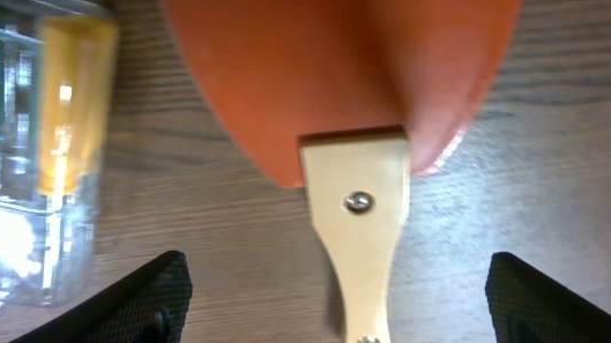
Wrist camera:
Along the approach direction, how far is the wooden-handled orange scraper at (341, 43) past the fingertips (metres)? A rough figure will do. About 0.03 metres, forward only.
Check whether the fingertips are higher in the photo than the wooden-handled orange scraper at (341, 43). No.
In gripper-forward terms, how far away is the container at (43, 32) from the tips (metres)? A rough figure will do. Estimated 0.03 metres.
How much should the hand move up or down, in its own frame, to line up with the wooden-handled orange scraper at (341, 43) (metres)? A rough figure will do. Shift 0.05 metres up.
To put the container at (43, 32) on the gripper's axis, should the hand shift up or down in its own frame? It's up in the gripper's frame.
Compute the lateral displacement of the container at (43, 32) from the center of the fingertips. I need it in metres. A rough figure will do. My estimate is 0.08 metres left.
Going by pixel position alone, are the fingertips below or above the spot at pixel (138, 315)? In the photo, the fingertips are above the spot at pixel (138, 315).
